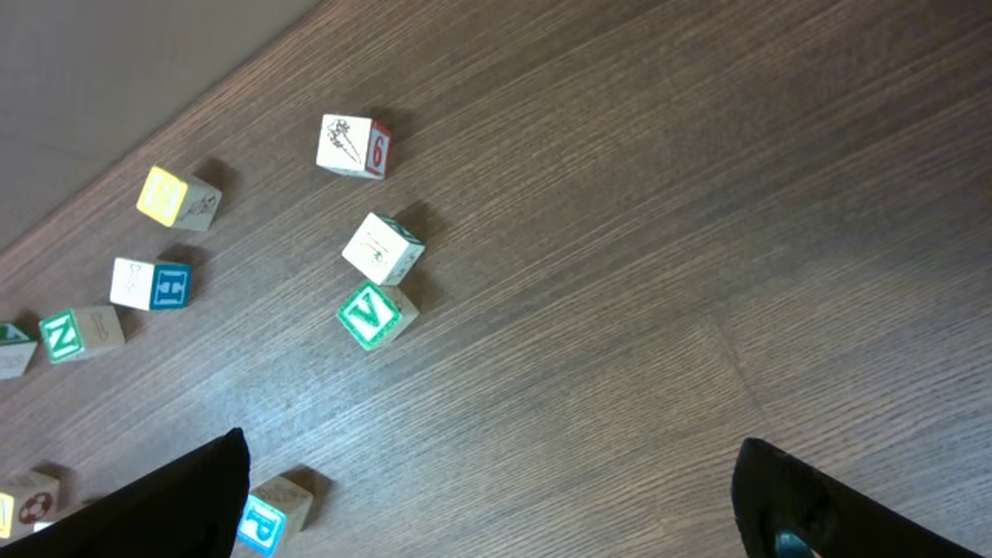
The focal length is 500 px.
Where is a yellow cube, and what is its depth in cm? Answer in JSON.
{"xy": [179, 197], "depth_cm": 30.5}
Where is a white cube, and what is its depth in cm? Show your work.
Pixel: (383, 248)
Endpoints: (356, 230), (408, 270)
Apparent span = √((408 - 356)² + (270 - 230)²) = 66 px
Real span ≈ 3.7 cm
Depth = focal length · real span / apparent span = 500 · 3.7 / 66 = 28.0 cm
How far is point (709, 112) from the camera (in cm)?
27.3
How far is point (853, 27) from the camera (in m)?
0.259
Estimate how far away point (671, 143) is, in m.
0.277
